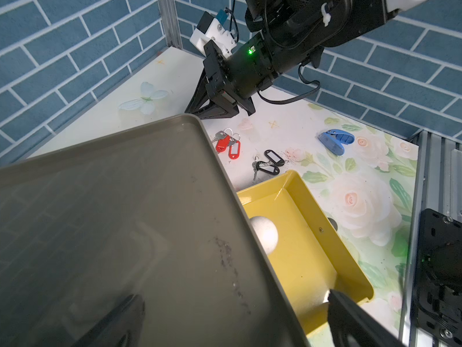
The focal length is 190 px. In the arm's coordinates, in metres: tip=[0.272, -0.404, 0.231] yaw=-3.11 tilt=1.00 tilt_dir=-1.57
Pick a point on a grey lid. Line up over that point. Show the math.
Grey lid: at (117, 217)
Where the gripper would land: (234, 297)
Offset right in the picture ≈ -0.074 m
Offset up in the picture ≈ 0.041 m
Picture right, in the arm's axes = (cos(yaw), sin(yaw)) = (cos(-3.11), sin(-3.11)) = (-1.000, -0.032)
Picture up, in the arm's axes = (-sin(yaw), cos(yaw)) = (0.032, -1.000)
Move = offset right × picture right + offset up × picture up = -0.074 × (-1.000, -0.032) + 0.041 × (0.032, -1.000) = (0.075, -0.039) m
Target = tip + move = (0.272, -0.404) + (0.075, -0.039) = (0.347, -0.443) m
Length of the move = √(0.075² + (-0.039)²) = 0.085 m
Lined up to begin with (within 0.02 m)? 0.085 ≥ 0.02, so no
